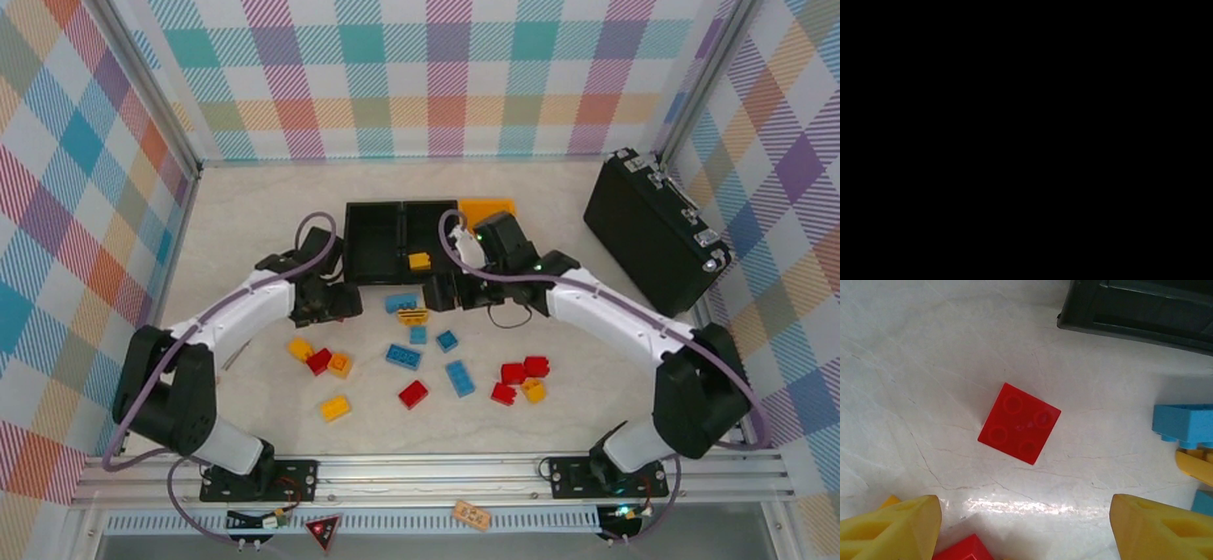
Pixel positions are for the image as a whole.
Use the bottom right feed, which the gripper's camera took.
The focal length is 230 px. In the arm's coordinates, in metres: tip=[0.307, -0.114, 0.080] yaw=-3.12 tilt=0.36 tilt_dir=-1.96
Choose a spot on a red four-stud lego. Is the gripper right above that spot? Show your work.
Red four-stud lego: at (1019, 424)
Where the gripper would land: (1010, 461)
Error right in the picture ≈ 0.001 m
Error up in the picture ≈ 0.031 m
Picture right, in the arm's axes = (cos(yaw), sin(yaw)) = (cos(-3.12), sin(-3.12)) = (-1.000, -0.022)
Picture up, in the arm's axes = (-sin(yaw), cos(yaw)) = (0.022, -1.000)
Move = error right · picture right + error up · picture up = 0.001 · (-1.000, -0.022) + 0.031 · (0.022, -1.000) = (0.000, -0.031) m
New position = tip + move = (0.307, -0.114) + (0.000, -0.031) = (0.307, -0.145) m
Distance to move = √(0.000² + (-0.031)²) = 0.031 m
Lined up (within 0.02 m)? 0.031 ≥ 0.02, so no
